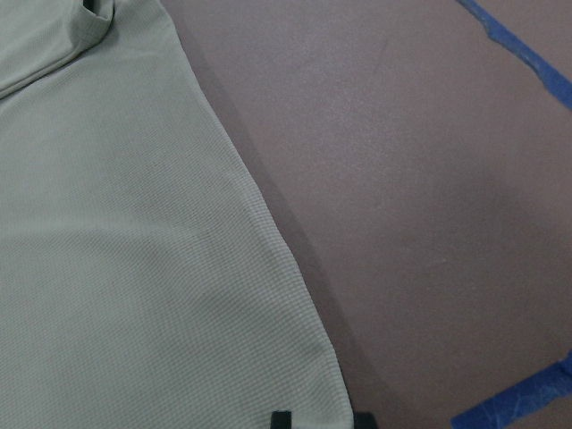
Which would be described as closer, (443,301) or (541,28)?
(443,301)

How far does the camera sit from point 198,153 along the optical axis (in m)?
0.23

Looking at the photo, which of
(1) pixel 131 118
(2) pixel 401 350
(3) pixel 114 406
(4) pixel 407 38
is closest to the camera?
(2) pixel 401 350

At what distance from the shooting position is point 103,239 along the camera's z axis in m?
0.23

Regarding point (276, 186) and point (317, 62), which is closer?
point (276, 186)

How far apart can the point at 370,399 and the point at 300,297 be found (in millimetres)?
48

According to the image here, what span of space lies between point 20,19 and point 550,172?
1.382ft

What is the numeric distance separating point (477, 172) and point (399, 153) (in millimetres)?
36

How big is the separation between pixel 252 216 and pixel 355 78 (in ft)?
0.31

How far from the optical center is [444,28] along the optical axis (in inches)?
8.65

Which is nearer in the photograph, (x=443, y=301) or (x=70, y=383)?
(x=443, y=301)

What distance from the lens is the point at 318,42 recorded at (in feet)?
0.80

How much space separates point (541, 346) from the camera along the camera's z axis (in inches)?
5.91

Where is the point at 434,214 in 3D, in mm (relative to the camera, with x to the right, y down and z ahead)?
(65, 0, 182)

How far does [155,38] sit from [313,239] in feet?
0.64

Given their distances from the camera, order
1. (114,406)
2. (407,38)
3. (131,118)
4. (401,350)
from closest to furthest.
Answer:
(401,350) < (114,406) < (407,38) < (131,118)

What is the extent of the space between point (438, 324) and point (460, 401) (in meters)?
0.03

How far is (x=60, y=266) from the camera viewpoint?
23.6cm

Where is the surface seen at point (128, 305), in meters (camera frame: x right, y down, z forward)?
(-0.081, 0.047, 0.210)

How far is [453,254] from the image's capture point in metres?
0.17

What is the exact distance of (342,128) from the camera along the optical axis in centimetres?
21.5

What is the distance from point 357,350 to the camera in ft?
0.56

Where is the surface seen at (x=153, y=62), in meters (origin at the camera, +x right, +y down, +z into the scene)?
(-0.091, -0.103, 0.281)
